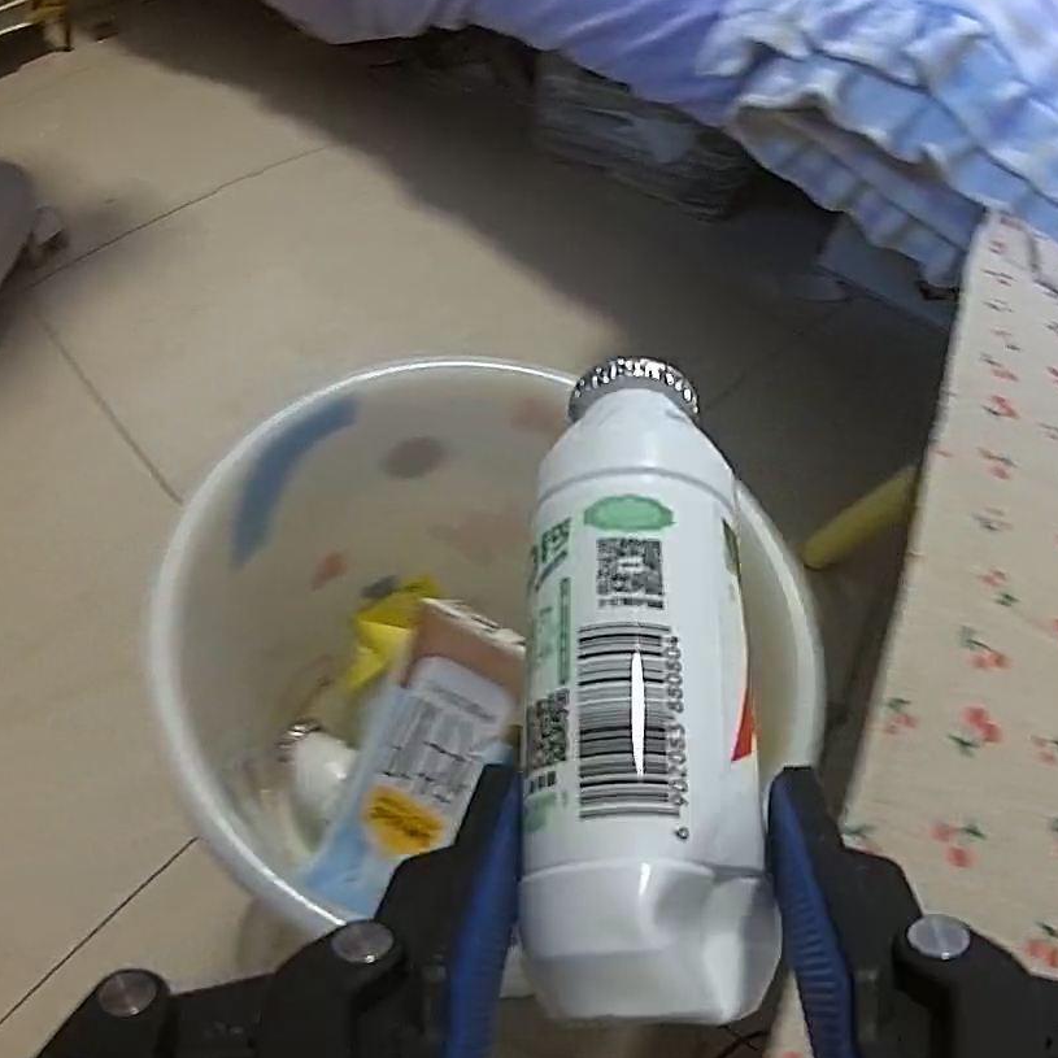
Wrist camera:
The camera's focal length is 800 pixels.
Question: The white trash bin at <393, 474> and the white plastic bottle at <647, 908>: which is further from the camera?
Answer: The white trash bin.

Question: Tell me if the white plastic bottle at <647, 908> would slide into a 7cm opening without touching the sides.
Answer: Yes.

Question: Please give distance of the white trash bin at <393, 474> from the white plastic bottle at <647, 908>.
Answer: Approximately 21.0cm.

